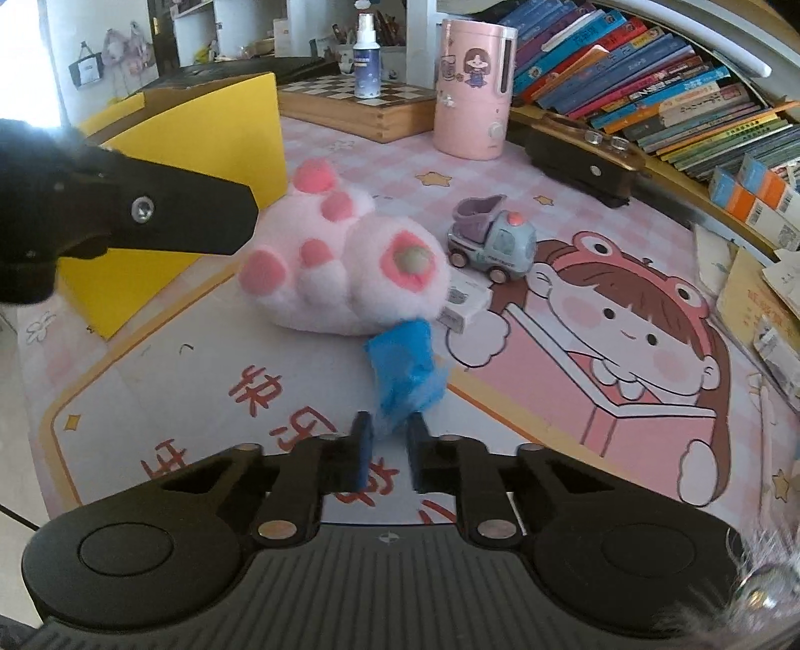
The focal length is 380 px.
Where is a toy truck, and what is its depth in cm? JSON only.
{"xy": [493, 245], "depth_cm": 22.8}
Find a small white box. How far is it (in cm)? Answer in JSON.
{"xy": [464, 302], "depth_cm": 21.2}
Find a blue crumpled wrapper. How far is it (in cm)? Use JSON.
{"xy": [406, 364], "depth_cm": 15.0}
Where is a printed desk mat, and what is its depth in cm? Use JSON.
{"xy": [165, 370], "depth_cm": 19.3}
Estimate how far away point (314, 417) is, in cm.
17.8
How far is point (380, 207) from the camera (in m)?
0.31
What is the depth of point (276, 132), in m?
0.28
